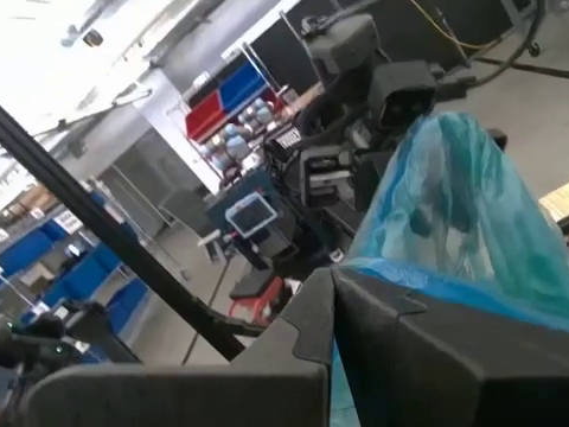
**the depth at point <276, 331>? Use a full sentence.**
The photo places point <276, 331> at a depth of 7.0 cm.

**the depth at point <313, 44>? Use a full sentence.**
The photo places point <313, 44> at a depth of 35.7 cm.

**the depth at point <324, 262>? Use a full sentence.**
The photo places point <324, 262> at a depth of 280.6 cm.

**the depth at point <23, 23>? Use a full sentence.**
The photo places point <23, 23> at a depth of 362.9 cm.

